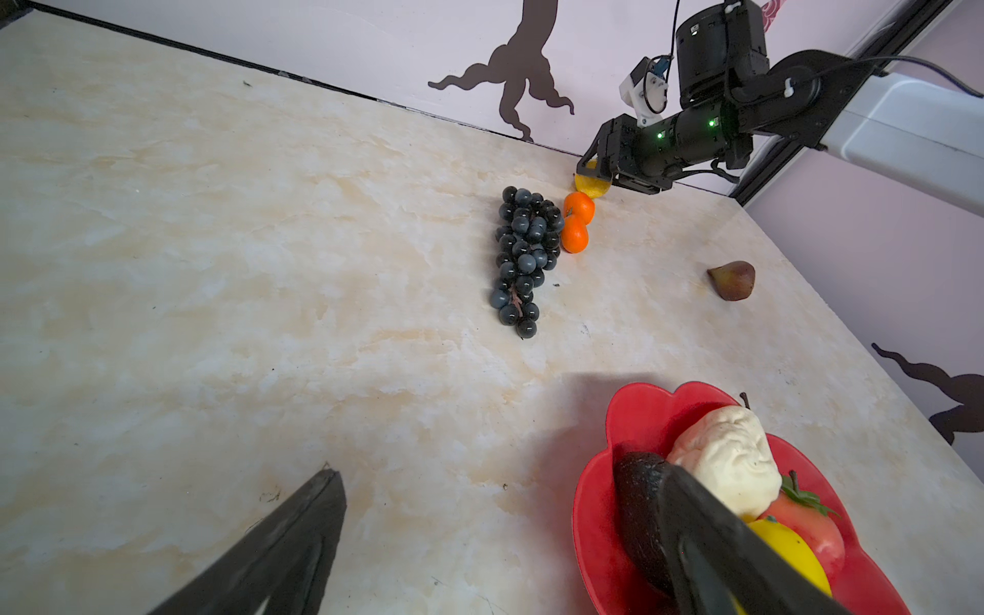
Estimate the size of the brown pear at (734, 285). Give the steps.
Physical span ~ 5.1 cm
Edge pixels: (728, 263), (739, 300)
Apparent span = sqrt((739 - 728)**2 + (300 - 263)**2) = 39 px
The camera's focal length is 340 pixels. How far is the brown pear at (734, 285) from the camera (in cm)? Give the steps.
Distance = focal length * physical span / apparent span = 340 * 5.1 / 39 = 44.5 cm
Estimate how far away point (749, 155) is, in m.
0.345
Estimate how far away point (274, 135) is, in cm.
36.9
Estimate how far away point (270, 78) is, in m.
0.423
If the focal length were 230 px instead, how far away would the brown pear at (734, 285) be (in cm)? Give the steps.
Distance = focal length * physical span / apparent span = 230 * 5.1 / 39 = 30.1 cm
